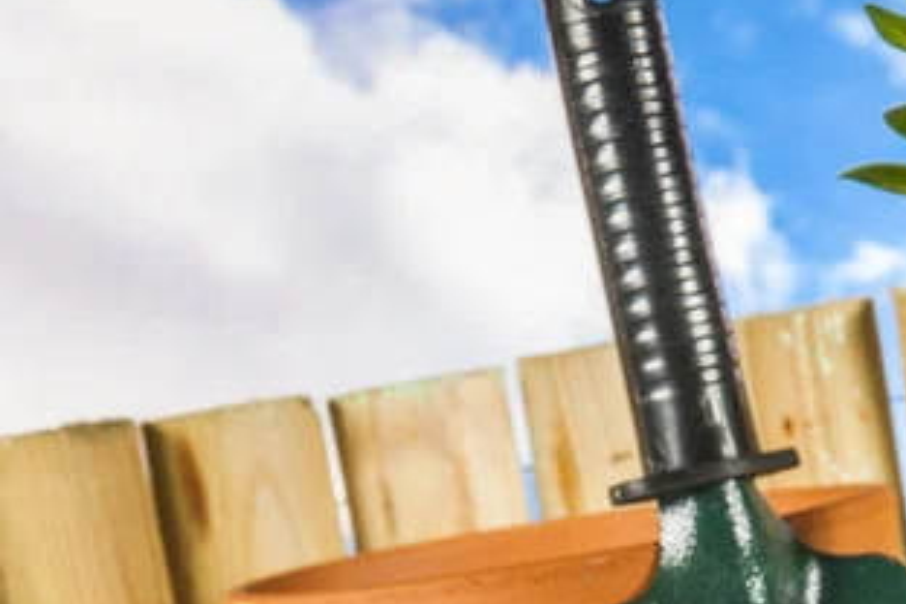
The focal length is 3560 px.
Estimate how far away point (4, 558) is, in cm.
106.4
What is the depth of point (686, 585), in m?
0.957
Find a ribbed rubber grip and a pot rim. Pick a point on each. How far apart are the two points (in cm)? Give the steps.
Ribbed rubber grip: at (649, 222), depth ≈ 95.5 cm
Pot rim: at (498, 556), depth ≈ 108.3 cm
Offset across the image ≈ 9.4 cm
Depth offset = 108.3 - 95.5 = 12.8 cm
Total distance = √(offset across the image² + depth offset²) = √(9.4² + 12.8²) = 15.9 cm
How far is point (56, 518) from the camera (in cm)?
106.4
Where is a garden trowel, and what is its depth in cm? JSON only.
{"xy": [736, 593], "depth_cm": 95.6}
